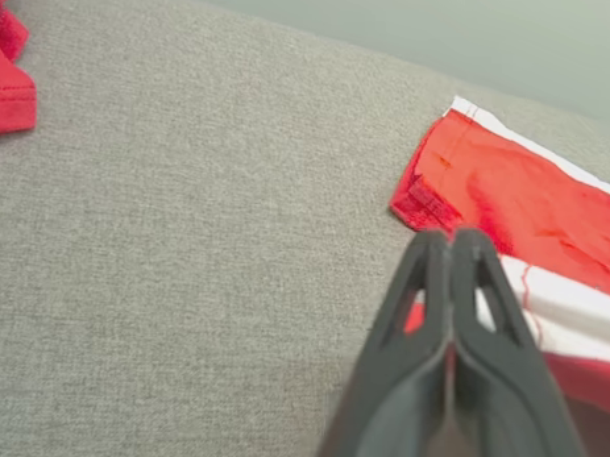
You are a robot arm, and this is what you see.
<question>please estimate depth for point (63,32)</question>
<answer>33.8 centimeters.</answer>
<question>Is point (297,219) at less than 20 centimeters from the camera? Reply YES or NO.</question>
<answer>NO.</answer>
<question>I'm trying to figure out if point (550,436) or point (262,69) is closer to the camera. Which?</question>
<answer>Point (550,436).</answer>
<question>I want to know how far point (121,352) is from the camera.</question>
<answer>23.0 centimeters.</answer>
